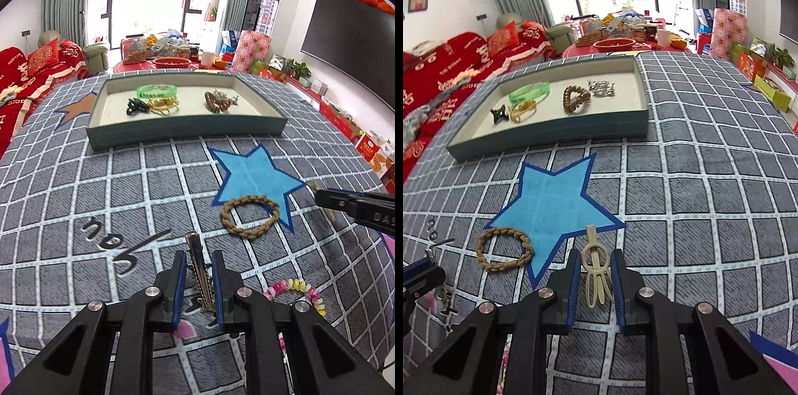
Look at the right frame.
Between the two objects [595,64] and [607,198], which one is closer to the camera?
[607,198]

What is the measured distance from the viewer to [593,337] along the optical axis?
0.110 metres

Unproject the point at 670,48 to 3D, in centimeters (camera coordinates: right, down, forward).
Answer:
(36.2, -76.4, 73.7)

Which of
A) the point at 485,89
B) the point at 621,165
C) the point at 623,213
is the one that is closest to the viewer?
the point at 623,213

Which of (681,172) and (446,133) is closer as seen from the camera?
(681,172)

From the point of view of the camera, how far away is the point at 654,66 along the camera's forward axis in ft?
1.081

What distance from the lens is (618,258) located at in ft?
0.331

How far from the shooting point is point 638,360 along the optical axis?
9.6cm

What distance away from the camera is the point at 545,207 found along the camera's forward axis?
175 mm

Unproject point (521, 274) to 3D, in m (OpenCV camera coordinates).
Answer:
(-0.066, 0.063, 0.144)

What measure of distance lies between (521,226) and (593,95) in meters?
0.218

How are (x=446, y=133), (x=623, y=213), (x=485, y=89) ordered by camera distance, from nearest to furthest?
(x=623, y=213) → (x=446, y=133) → (x=485, y=89)

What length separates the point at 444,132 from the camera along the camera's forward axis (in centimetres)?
34.9

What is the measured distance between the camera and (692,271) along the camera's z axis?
0.125 meters

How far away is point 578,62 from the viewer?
30.8 cm

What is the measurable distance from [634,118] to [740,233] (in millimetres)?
147

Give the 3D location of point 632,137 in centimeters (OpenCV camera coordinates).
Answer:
(3.6, -6.7, 20.8)

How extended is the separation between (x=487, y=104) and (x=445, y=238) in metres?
0.276

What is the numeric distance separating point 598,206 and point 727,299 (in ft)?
0.430

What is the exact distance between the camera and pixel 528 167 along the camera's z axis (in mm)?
209

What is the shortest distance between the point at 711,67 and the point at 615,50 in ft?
1.529

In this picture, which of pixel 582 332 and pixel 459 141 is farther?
pixel 459 141

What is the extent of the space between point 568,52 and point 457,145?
1.002m
